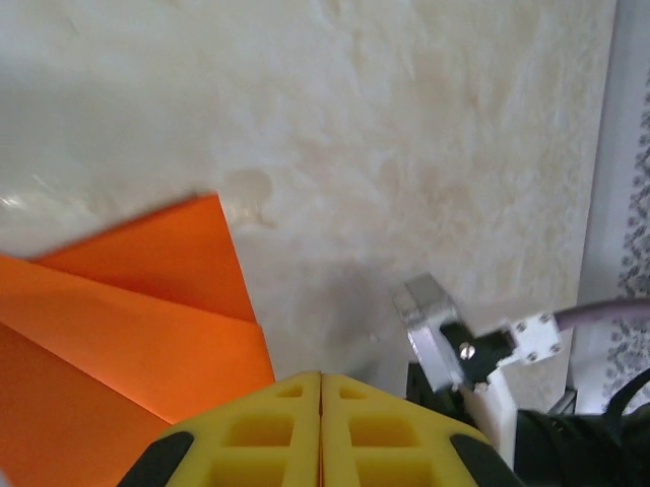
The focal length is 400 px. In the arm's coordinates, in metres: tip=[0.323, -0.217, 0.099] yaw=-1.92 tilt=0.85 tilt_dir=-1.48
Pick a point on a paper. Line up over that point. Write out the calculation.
Paper: pixel (133, 325)
Spot straight below the gripper: (169, 318)
Offset right in the picture ≈ -0.013 m
Offset up in the picture ≈ 0.000 m
Picture right, in the arm's axes = (cos(yaw), sin(yaw)) = (cos(-1.92), sin(-1.92)) = (-0.342, -0.940)
Picture up, in the arm's axes = (-sin(yaw), cos(yaw)) = (0.940, -0.342)
Move = offset right × picture right + offset up × picture up = -0.013 × (-0.342, -0.940) + 0.000 × (0.940, -0.342) = (0.004, 0.012) m
New position = tip + move = (0.323, -0.217) + (0.004, 0.012) = (0.327, -0.205) m
Distance to move = √(0.004² + 0.012²) = 0.013 m
Lined up already (within 0.02 m)? 0.013 < 0.02, so yes
